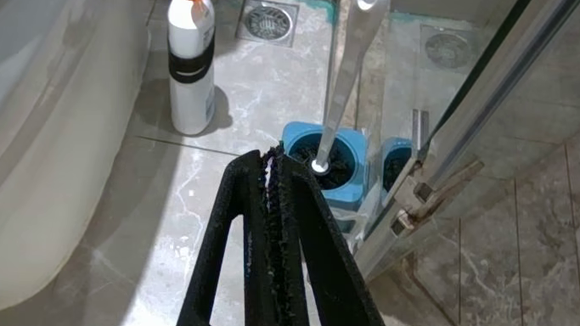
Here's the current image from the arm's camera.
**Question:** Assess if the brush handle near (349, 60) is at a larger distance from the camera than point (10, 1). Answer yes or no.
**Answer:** Yes.

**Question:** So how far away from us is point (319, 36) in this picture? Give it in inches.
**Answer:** 38 inches.

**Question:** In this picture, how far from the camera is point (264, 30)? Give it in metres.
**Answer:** 0.96 metres.

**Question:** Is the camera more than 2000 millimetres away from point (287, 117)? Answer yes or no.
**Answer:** No.

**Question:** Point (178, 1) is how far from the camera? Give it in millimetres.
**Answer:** 630 millimetres.

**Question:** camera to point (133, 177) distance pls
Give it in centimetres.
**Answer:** 77 centimetres.

